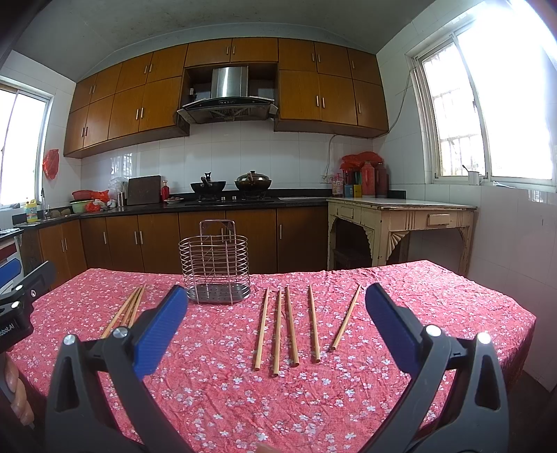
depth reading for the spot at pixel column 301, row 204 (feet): 5.2
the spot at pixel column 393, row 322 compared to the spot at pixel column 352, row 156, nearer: spot at pixel column 393, row 322
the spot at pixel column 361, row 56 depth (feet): 5.3
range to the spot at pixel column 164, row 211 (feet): 4.8
